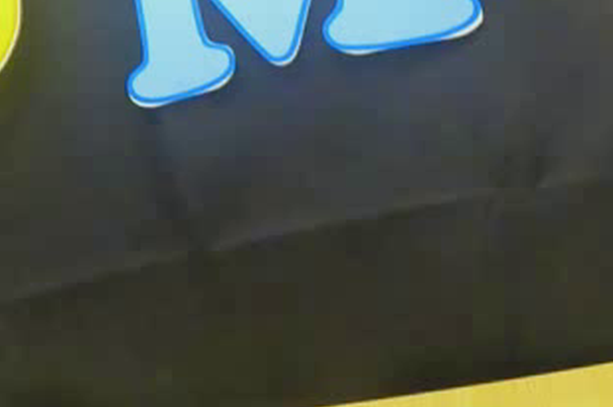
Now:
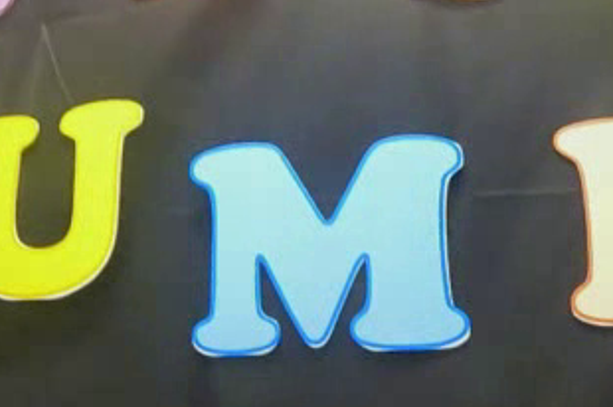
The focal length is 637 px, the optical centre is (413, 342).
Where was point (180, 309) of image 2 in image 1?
[109, 64]
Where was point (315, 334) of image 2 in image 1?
[279, 50]
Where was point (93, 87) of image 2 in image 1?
out of view
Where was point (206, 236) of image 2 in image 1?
out of view
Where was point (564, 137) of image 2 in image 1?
out of view
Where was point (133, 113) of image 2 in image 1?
out of view
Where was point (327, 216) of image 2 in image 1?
out of view
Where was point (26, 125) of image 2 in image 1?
out of view
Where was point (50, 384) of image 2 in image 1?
out of view
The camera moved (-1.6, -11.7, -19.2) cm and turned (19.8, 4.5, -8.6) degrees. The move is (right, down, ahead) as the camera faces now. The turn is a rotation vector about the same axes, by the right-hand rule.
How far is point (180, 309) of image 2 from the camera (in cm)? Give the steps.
Match in image 1: (109, 64)
Lens distortion: too large to triangulate
Estimated depth ≈ 79.5 cm
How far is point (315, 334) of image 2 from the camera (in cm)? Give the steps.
Match in image 1: (279, 50)
Lens distortion: too large to triangulate
Estimated depth ≈ 79.8 cm
